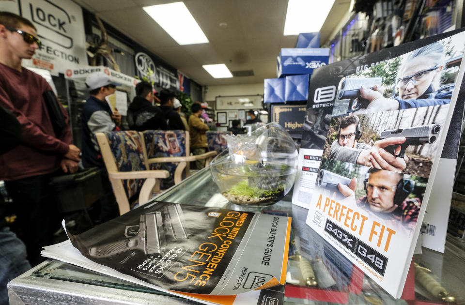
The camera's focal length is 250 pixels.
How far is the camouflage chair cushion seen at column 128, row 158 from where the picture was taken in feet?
4.9 feet
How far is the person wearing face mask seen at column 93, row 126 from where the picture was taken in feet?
6.2 feet
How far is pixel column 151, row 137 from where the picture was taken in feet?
6.5 feet
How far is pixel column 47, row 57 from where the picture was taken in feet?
8.9 feet
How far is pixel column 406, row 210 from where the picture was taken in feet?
1.5 feet
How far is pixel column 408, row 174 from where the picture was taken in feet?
1.5 feet
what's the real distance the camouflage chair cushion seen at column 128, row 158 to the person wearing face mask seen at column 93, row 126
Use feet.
2.1 feet
